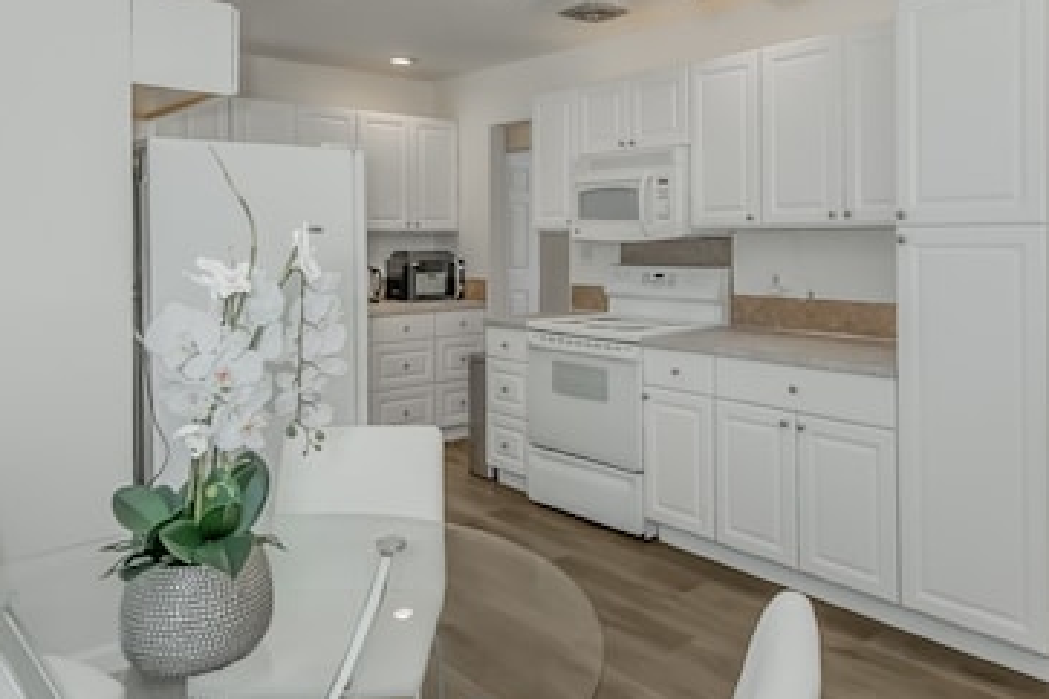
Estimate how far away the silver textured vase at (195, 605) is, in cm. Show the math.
Edges: (119, 613), (273, 613)
Real span ≈ 24.9 cm
Span in pixels = 273 − 119 = 154 px
Focal length ≈ 850 px
Distance = focal length × real span ÷ span in pixels = 850 × 24.9 ÷ 154 = 137.4 cm
